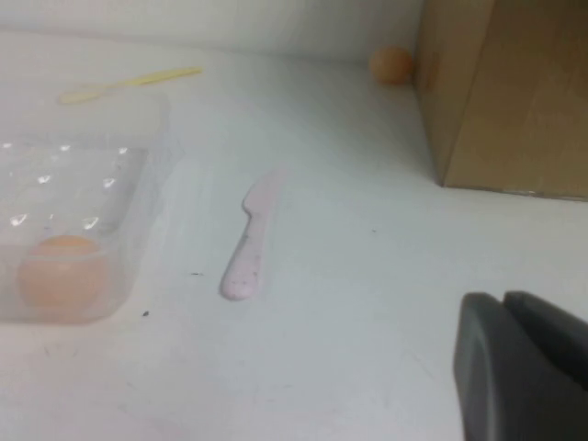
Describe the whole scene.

A white surface holds a clear plastic container on the left with a round orange object in or behind its near corner, and a pale pink plastic knife in the middle. A yellow utensil lies at the back left, and a brown box stands at the upper right with a round orange-brown object beside it. A dark part, likely of the gripper, shows at the lower right edge.

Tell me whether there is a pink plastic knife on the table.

Yes, a pale pink plastic knife is lying on the table.

please estimate depth for point column 375, row 362
Use inches. Round it. Spell it out.

thirteen inches

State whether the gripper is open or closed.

I can't tell for sure, because only a dark part at the lower right edge is in view.

Tell me the distance from the viewpoint to the cardboard box at column 505, row 93. Use inches. Round it. Spell it out.

sixteen inches

does point column 333, row 383 exceed 30 inches in distance from the camera
Return a boolean.

false

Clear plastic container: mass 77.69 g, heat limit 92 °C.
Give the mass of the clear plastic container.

77.69 g

